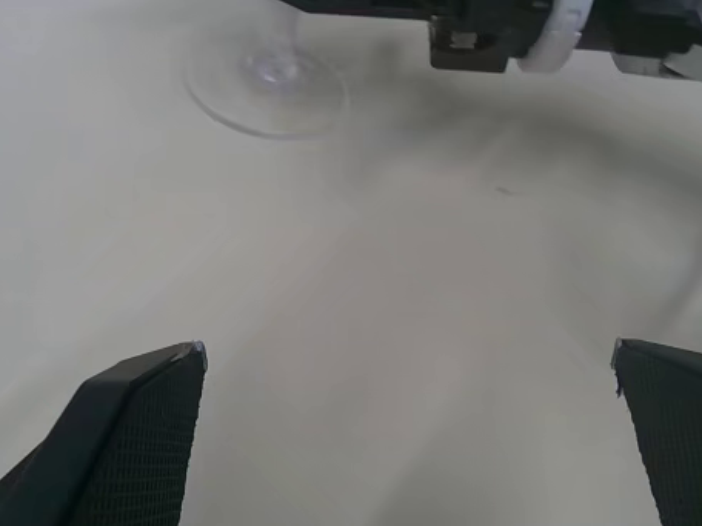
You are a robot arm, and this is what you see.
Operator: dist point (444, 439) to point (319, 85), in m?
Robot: The distance is about 0.172 meters.
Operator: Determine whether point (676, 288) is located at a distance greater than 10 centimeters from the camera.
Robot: Yep
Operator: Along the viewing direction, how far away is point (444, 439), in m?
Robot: Looks like 0.176 meters.
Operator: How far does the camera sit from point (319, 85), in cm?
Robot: 27.8 centimeters or so.
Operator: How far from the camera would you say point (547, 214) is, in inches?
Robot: Roughly 10.1 inches from the viewpoint.
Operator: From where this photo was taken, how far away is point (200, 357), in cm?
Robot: It's about 10.2 centimeters away.
